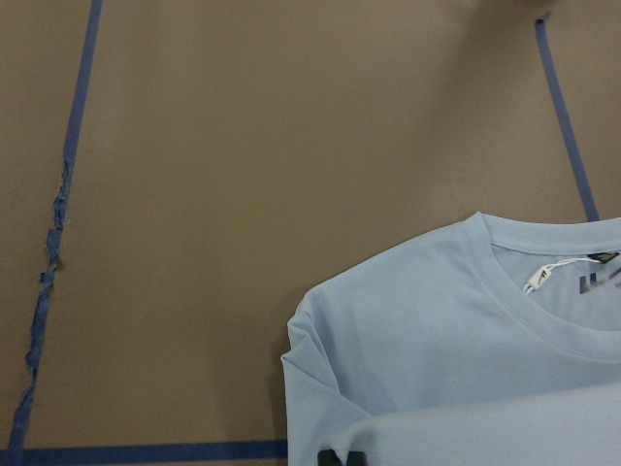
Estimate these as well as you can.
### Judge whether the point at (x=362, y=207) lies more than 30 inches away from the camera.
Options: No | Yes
No

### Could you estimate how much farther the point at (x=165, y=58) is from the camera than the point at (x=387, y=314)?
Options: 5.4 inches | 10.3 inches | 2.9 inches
2.9 inches

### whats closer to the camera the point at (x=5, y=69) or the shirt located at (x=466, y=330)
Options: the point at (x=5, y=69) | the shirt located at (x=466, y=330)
the shirt located at (x=466, y=330)

